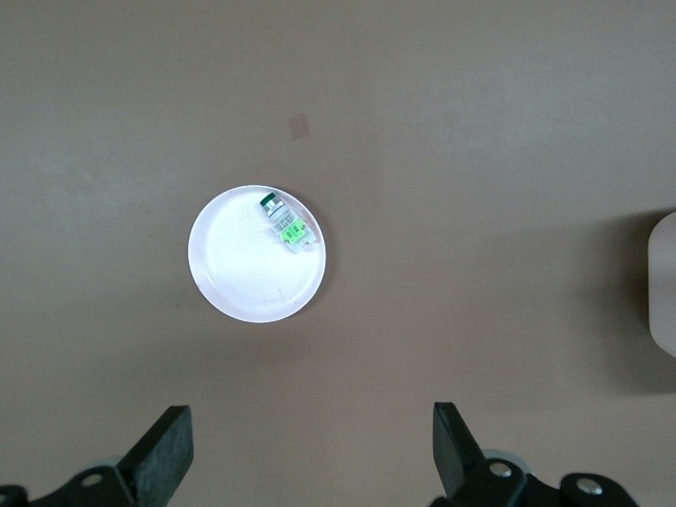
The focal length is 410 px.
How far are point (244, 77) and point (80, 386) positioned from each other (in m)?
0.504

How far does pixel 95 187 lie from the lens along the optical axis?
55.8cm

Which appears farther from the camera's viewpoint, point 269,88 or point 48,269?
point 48,269

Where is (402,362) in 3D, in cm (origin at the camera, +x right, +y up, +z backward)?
(8.7, -14.7, -57.5)

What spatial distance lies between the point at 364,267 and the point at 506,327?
212 mm

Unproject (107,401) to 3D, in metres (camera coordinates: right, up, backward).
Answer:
(-0.349, -0.215, -0.605)

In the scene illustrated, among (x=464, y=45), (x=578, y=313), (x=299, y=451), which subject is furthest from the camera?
(x=299, y=451)

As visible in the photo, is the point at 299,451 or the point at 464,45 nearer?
the point at 464,45

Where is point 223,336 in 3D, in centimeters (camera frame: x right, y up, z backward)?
(-16.8, -11.1, -58.1)

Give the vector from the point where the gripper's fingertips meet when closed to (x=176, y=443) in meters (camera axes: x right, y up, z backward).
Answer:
(-0.045, 0.000, 0.028)

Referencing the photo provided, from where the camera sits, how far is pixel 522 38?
505 mm

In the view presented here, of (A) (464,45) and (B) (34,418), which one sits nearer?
(A) (464,45)

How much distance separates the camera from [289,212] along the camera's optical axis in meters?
0.522

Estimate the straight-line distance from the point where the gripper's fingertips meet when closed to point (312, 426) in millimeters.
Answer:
470

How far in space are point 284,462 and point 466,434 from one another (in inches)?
21.95

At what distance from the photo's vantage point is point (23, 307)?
58.9 centimetres

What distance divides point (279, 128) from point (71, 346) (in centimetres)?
43.9

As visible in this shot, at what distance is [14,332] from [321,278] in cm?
46.3

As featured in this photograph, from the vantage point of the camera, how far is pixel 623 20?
0.498 meters

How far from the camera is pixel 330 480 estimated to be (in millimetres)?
608

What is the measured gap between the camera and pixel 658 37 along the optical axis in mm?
499

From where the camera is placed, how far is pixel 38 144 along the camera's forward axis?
1.815 feet

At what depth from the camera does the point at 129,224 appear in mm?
563

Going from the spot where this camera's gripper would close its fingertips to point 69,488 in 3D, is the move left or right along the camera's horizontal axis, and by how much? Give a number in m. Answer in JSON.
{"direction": "left", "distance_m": 0.057}

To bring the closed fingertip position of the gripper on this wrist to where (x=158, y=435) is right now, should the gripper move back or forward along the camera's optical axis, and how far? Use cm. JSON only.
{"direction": "back", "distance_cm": 3.8}

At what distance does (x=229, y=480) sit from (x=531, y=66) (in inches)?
28.17

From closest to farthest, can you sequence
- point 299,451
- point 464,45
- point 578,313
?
point 464,45
point 578,313
point 299,451
